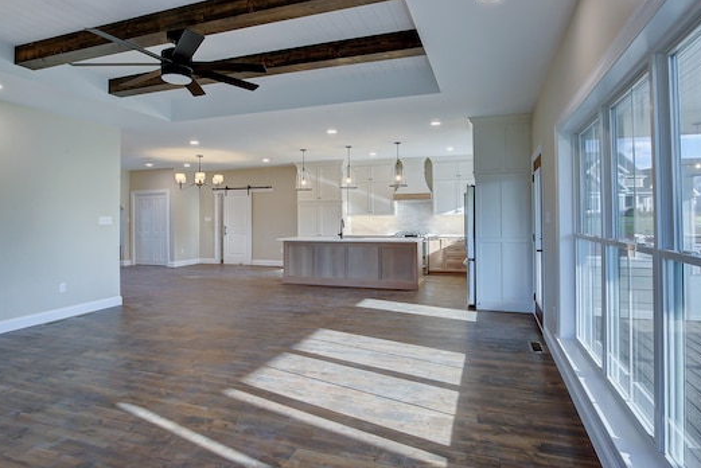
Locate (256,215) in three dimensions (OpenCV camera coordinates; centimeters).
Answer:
(-258, -51, 1093)

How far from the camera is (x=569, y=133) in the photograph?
3.26 metres

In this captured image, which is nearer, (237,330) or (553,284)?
(553,284)

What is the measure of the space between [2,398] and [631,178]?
431 centimetres

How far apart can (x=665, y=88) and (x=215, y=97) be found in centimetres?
494

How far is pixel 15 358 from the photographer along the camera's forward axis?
3763 mm

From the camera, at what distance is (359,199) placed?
378 inches

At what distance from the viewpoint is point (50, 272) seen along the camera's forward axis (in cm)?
511

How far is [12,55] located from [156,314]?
3.29 meters

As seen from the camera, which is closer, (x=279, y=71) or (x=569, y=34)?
(x=569, y=34)

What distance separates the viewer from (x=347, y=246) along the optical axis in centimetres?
753

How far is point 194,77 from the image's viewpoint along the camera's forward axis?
3.25 metres

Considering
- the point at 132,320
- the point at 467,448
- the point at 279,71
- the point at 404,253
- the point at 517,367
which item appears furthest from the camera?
the point at 404,253

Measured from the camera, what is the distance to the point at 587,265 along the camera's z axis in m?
3.11

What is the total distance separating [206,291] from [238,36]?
4725mm

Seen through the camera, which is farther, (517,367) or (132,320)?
(132,320)

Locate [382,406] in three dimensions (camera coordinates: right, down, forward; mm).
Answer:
(218, 1153, 2719)

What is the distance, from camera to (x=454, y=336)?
13.9ft

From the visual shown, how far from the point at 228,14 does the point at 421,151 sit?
582 cm

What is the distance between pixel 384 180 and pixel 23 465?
26.3 ft

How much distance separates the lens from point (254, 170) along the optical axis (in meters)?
10.9

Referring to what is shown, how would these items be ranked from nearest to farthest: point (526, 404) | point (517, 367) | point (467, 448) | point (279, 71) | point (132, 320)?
point (467, 448) → point (526, 404) → point (517, 367) → point (279, 71) → point (132, 320)

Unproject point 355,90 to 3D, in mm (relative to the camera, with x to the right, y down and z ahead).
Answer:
(66, -1700, 4641)
